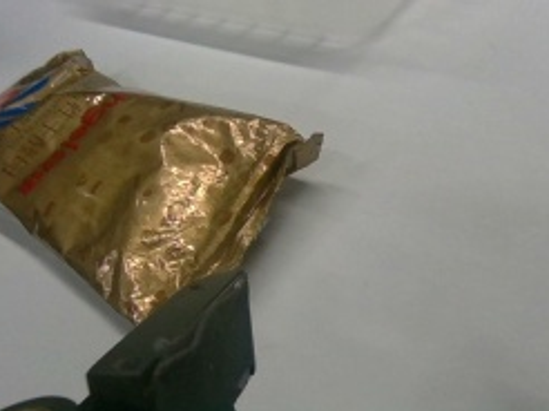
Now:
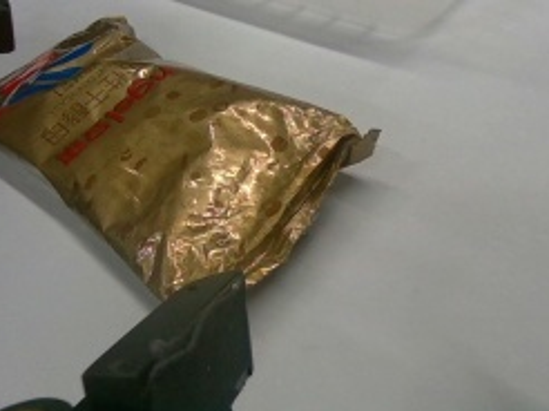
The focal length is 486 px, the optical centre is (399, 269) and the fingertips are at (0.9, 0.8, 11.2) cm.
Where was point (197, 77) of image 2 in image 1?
[147, 100]
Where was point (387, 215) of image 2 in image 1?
[339, 216]
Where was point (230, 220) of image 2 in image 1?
[184, 232]
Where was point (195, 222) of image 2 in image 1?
[149, 237]
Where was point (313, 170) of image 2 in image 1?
[260, 178]
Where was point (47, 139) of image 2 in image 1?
[8, 172]
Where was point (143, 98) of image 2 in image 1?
[96, 124]
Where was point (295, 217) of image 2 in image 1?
[246, 224]
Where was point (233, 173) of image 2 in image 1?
[184, 187]
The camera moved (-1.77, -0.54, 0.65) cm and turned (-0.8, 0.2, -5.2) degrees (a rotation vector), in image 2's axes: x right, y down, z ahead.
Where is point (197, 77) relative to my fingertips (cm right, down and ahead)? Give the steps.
Match in image 1: (147, 100)
Lens distortion: small
With the camera's turn undone = (147, 100) rotated by (0.8, -0.2, 5.2) degrees = (160, 70)
Shift in x = 160 - 197 = -37 px
Pixels from centre = 160 - 399 = -239 px
Depth = (focal length × move right - pixels from centre × move ahead) / shift = (486 × (-1.77) - (-239) × 0.65) / (-37) = (-860.22 - (-155.35)) / (-37) = -704.87 / (-37) = 19.1 cm
Right of the camera = (x - centre x) × depth / focal length = (197 - 399) × 19.1 / 486 = -7.9 cm
Down from the camera = (y - centre y) × depth / focal length = (77 - 269) × 19.1 / 486 = -7.5 cm
Offset = (right, down, depth) - fingertips = (-7.9, -7.5, 19.1) - (0.9, 0.8, 11.2) = (-8.8, -8.3, 7.9) cm
Would closing now pinch that exact spot? no
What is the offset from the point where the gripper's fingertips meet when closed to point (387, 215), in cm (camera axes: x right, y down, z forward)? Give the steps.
Match in image 1: (339, 216)
Lens distortion: small
With the camera's turn undone = (339, 216) rotated by (0.8, -0.2, 5.2) degrees = (343, 204)
Shift in x = 343 - 387 = -44 px
Pixels from centre = 343 - 399 = -56 px
Depth = (focal length × move right - pixels from centre × move ahead) / shift = (486 × (-1.77) - (-56) × 0.65) / (-44) = (-860.22 - (-36.4)) / (-44) = -823.82 / (-44) = 18.7 cm
Right of the camera = (x - centre x) × depth / focal length = (387 - 399) × 18.7 / 486 = -0.5 cm
Down from the camera = (y - centre y) × depth / focal length = (215 - 269) × 18.7 / 486 = -2.1 cm
Offset = (right, down, depth) - fingertips = (-0.5, -2.1, 18.7) - (0.9, 0.8, 11.2) = (-1.4, -2.9, 7.5) cm
Would closing now pinch that exact spot? no
